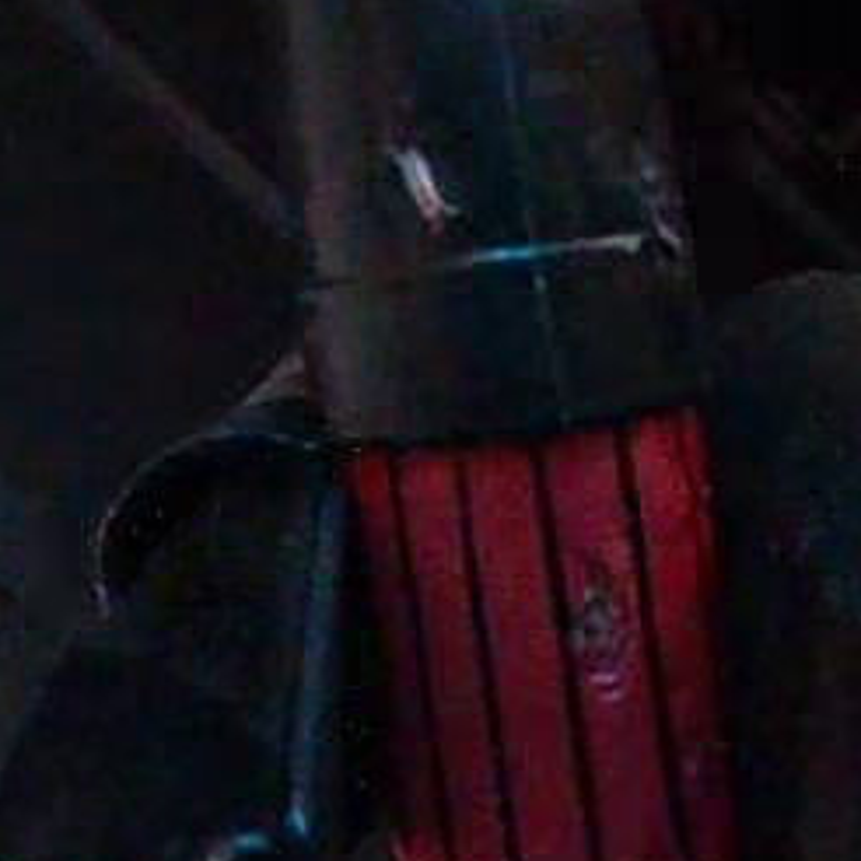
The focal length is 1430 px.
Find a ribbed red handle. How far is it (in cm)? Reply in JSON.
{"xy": [537, 568], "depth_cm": 7.4}
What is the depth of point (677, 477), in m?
0.07
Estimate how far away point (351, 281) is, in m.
0.08
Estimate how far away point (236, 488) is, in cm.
7.6
